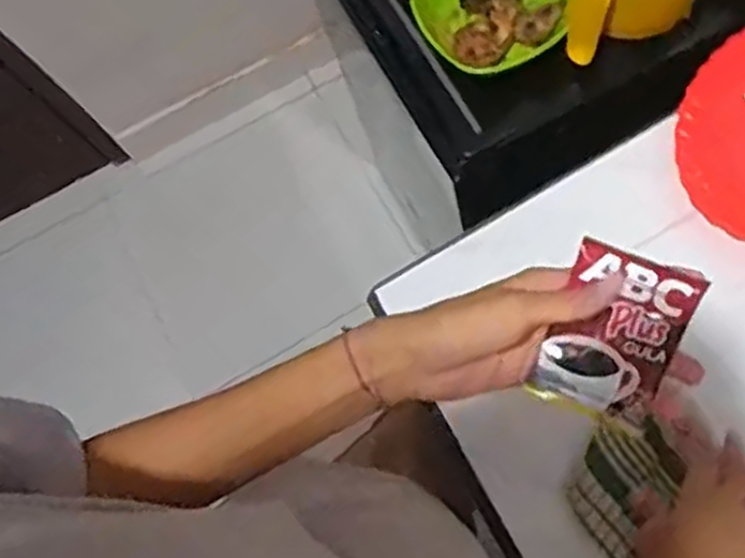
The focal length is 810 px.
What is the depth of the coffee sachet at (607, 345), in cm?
46.7
